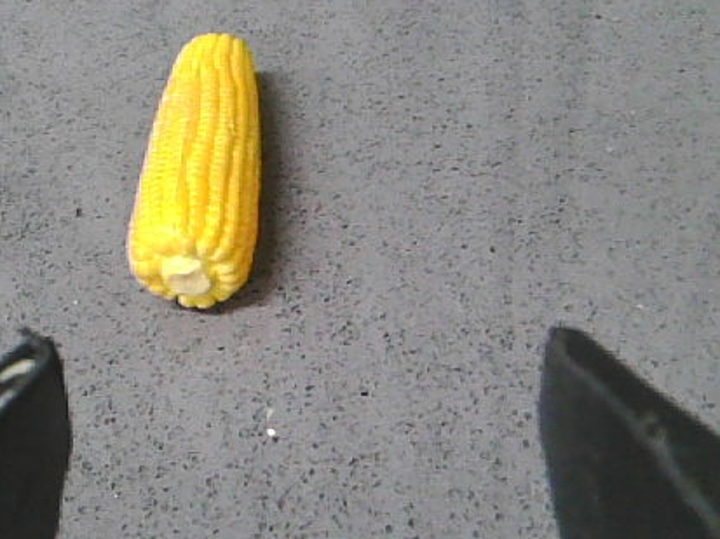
### is it lined up with the corn within 0.04 metres or not
Nope.

### How far forward along the tool axis does the corn sit relative to the gripper's fingertips in m? Leave out the unit.
0.207

